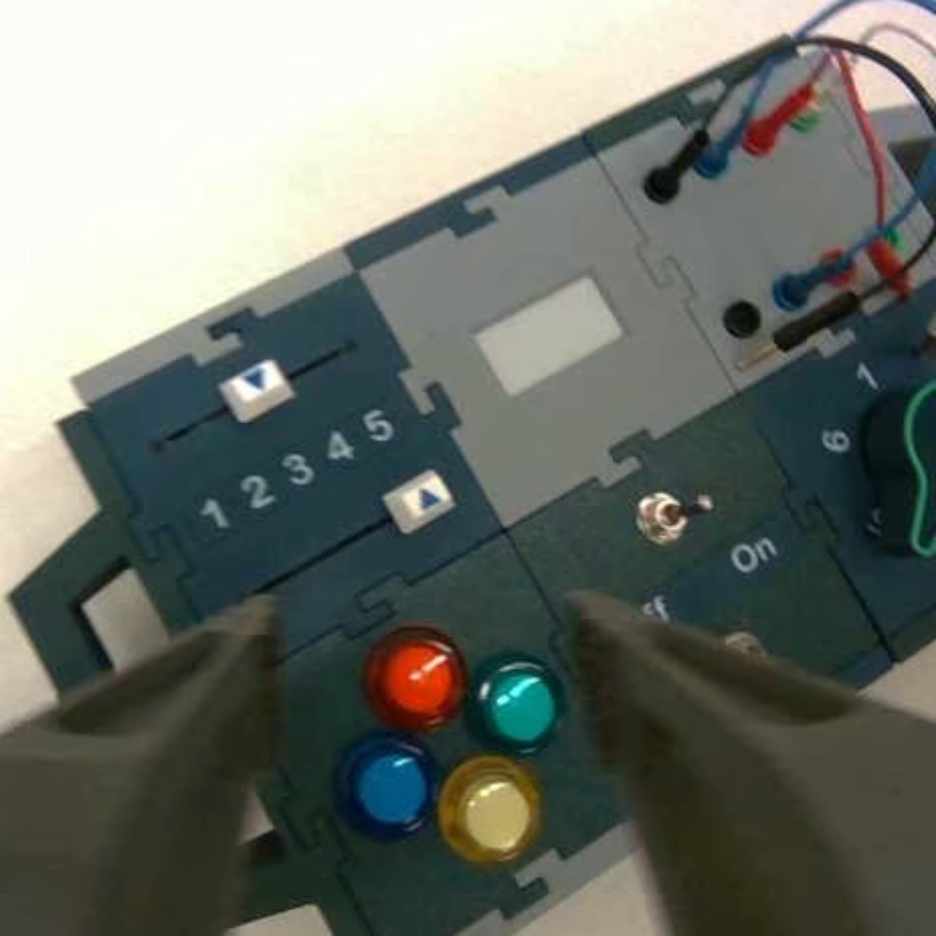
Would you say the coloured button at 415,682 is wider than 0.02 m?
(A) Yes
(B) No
(A)
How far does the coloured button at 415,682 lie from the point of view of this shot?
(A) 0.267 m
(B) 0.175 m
(A)
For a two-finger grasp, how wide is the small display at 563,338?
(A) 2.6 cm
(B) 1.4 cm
(A)
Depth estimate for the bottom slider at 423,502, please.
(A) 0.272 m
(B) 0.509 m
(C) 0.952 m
(A)
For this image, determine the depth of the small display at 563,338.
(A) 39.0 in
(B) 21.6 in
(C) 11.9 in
(C)
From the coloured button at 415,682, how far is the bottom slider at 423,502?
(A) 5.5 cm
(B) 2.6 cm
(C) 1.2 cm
(A)
